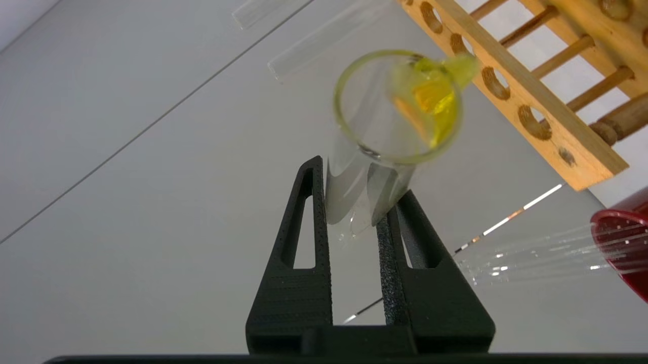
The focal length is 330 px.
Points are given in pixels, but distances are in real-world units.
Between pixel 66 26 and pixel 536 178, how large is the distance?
0.771 m

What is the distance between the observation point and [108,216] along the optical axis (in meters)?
0.494

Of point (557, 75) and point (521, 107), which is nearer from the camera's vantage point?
point (521, 107)

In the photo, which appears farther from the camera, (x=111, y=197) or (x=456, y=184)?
(x=111, y=197)

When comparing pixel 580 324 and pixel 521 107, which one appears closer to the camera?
pixel 521 107

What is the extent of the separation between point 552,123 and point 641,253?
9.5 centimetres

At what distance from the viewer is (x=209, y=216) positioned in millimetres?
456

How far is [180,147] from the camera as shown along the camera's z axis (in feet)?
1.600

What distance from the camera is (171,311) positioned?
44.2 centimetres

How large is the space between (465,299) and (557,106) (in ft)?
0.435

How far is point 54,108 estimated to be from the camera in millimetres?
548

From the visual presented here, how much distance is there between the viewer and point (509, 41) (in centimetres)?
20.8

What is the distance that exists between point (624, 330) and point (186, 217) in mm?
511

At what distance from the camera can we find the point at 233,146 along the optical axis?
467mm

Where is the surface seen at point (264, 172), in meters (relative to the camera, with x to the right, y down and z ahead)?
(-0.077, -0.010, 0.446)

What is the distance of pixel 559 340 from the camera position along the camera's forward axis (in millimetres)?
320

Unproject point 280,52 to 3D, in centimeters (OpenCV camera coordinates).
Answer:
(-5.9, -18.7, 47.8)
